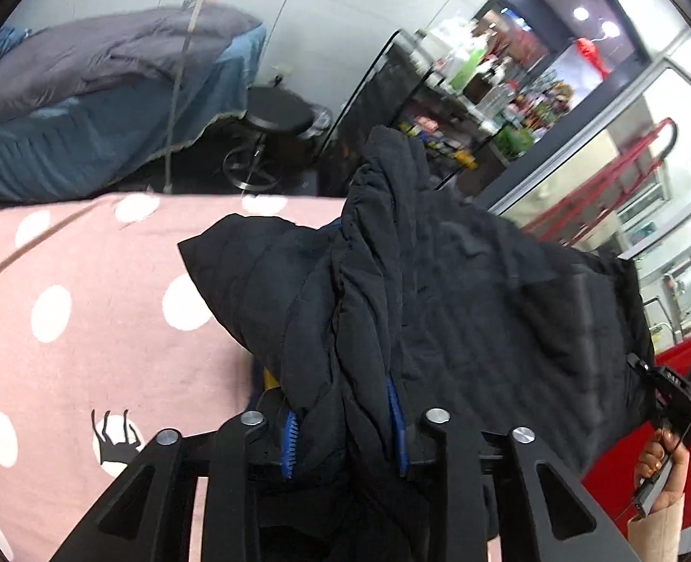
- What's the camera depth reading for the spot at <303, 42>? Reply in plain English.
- Maybe 0.977 m.
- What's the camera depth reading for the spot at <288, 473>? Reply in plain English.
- Maybe 0.061 m.
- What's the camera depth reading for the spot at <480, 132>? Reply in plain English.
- Maybe 0.824 m.
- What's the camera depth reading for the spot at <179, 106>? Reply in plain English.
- Maybe 0.627 m.
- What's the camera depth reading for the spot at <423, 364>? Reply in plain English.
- Maybe 0.150 m.
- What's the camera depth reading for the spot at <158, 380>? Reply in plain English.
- Maybe 0.248 m.
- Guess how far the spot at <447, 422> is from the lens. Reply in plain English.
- Approximately 0.069 m.
